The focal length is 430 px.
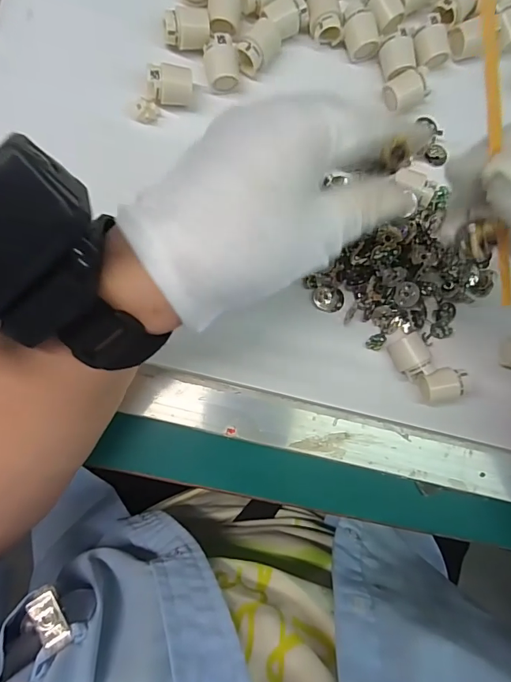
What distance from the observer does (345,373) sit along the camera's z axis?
27.5cm

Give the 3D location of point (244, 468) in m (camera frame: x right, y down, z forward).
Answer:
(-0.010, 0.117, 0.393)

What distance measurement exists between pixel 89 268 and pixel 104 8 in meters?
0.23

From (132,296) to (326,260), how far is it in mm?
76

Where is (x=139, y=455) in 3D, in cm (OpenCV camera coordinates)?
(-9.2, 9.1, 34.4)

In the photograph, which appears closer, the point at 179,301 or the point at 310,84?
the point at 179,301

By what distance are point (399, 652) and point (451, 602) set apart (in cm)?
11.1

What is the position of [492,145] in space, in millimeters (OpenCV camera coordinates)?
(85, -70, 154)

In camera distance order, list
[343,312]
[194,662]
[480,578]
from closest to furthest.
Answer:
[194,662], [343,312], [480,578]

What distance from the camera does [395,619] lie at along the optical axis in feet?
0.71

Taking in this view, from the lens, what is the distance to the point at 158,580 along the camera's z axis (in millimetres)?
216

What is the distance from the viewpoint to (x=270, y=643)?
0.624 ft

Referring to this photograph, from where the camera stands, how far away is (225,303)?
16.4 centimetres

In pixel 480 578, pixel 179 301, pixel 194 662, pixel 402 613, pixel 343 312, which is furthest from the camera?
pixel 480 578

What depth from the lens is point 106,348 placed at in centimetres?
16.6

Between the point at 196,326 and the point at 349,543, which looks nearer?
the point at 196,326

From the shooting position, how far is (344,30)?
0.28 m

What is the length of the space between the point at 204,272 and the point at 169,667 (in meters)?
0.16

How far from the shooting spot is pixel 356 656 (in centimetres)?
19.2

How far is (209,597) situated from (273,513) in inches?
6.15

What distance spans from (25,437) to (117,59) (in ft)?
0.81

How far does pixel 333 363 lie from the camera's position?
10.88 inches

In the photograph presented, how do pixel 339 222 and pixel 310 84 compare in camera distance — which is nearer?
pixel 339 222
